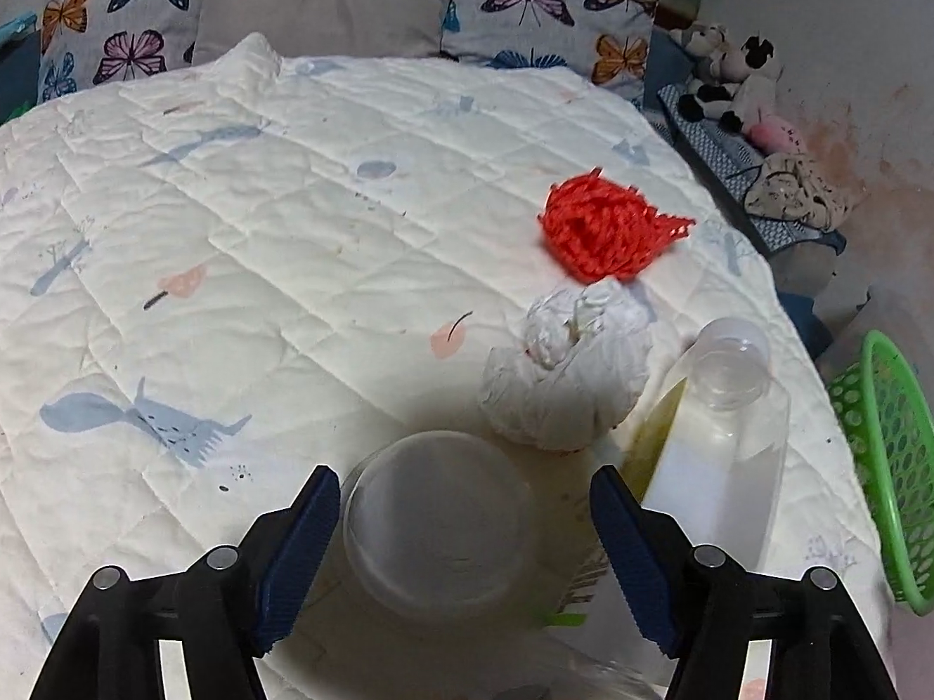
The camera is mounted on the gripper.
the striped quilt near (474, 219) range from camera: no striped quilt visible
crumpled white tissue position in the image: (568, 368)
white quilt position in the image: (217, 276)
